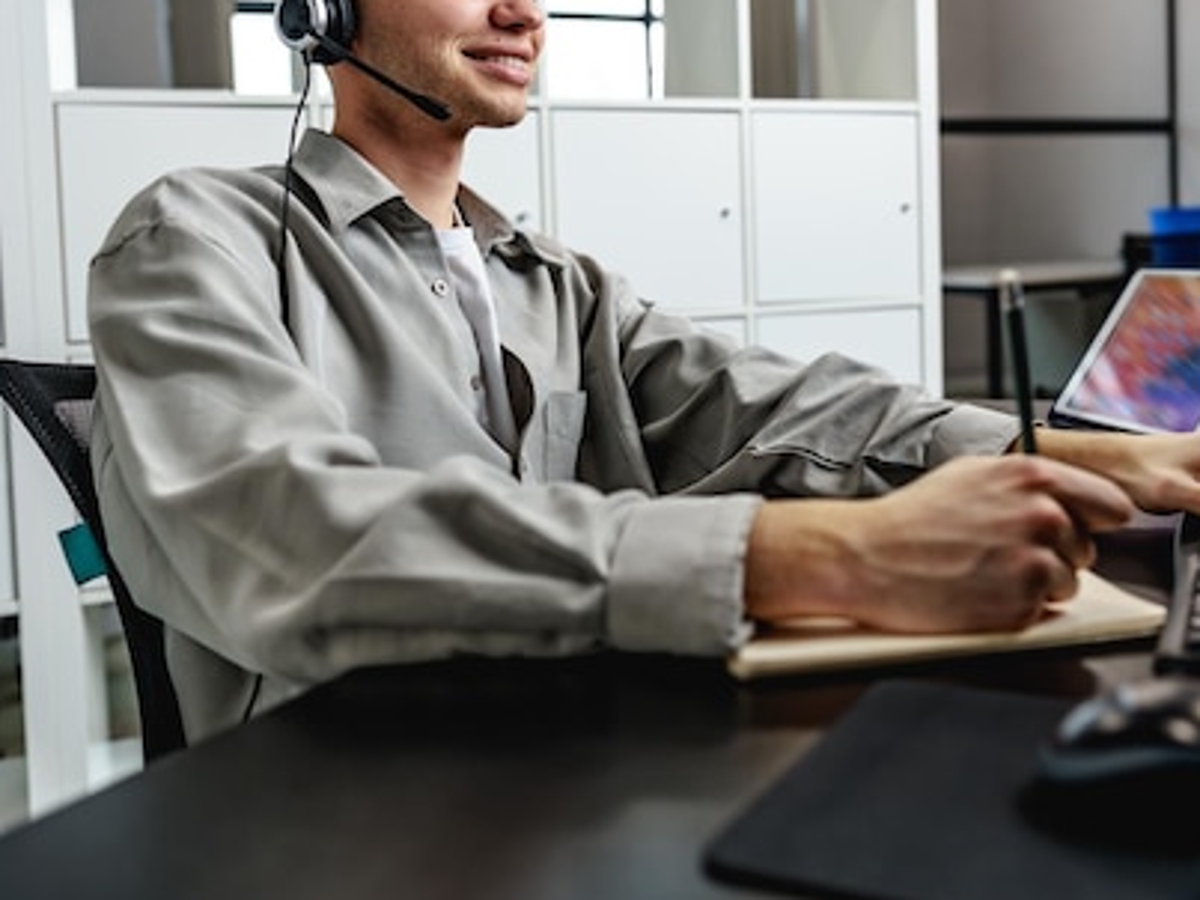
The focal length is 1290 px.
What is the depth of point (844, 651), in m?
0.609
